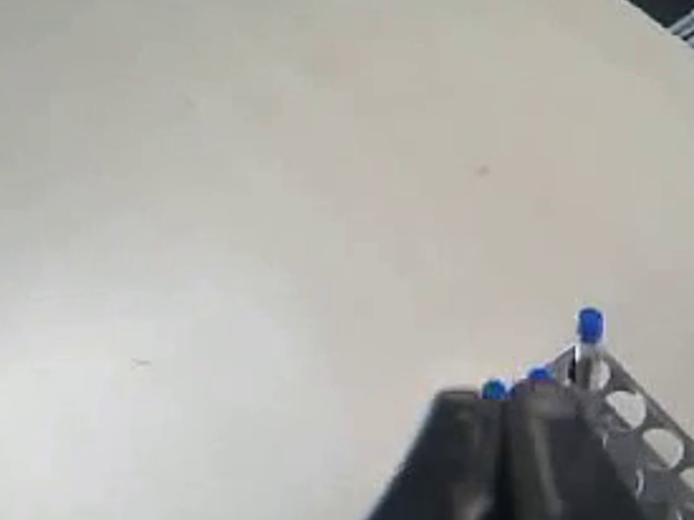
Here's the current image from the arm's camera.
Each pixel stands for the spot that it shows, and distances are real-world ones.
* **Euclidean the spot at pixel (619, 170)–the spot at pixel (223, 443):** 312 mm
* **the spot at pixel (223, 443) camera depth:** 721 mm
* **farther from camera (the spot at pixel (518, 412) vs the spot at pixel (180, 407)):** the spot at pixel (180, 407)
